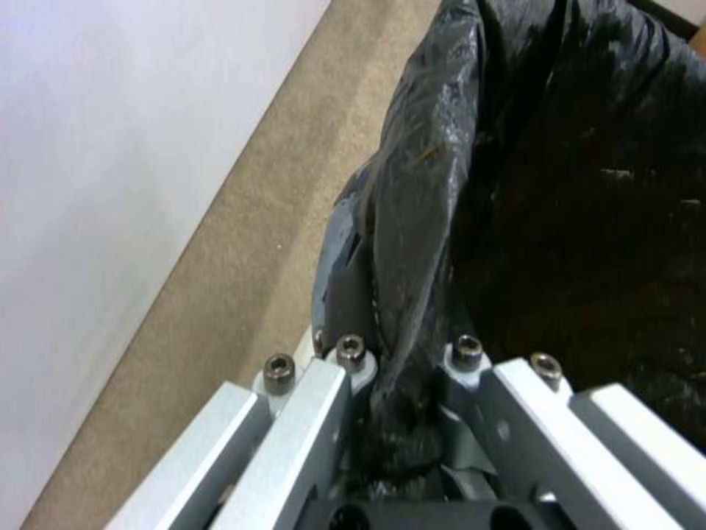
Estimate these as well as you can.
**Question:** how much behind the surface at x=97, y=97 is the surface at x=121, y=310
(in m) Reply in plain English.
**Answer:** Around 0.125 meters, I think.

**Question:** how much behind the surface at x=173, y=195 is the surface at x=250, y=165
(in m) Reply in plain English.
**Answer:** Around 0.174 meters, I think.

**Question:** how much behind the surface at x=216, y=305 is the surface at x=284, y=200
(in m) Reply in plain English.
**Answer:** Around 0.103 meters, I think.

**Question:** I'm wondering how far the surface at x=284, y=200 is from the surface at x=194, y=119. (in m) Reply in plain English.
**Answer:** Just about 0.198 meters.

